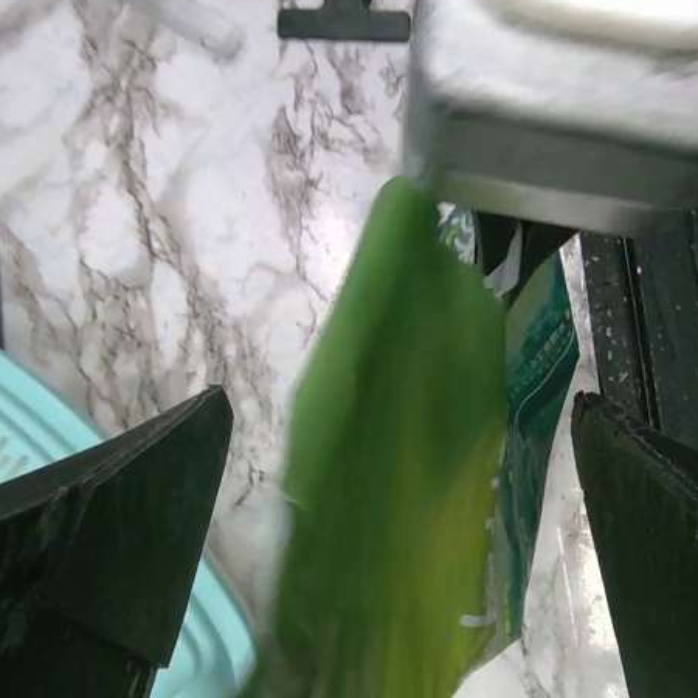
Query: If the image is turned a quarter turn clockwise, does the translucent white plastic handle at (228, 39) end up higher or lower than the black clip at (346, 19)?
Result: higher
Query: If a person described the translucent white plastic handle at (228, 39) as being to the left of the black clip at (346, 19) here, did they make an error?
Result: no
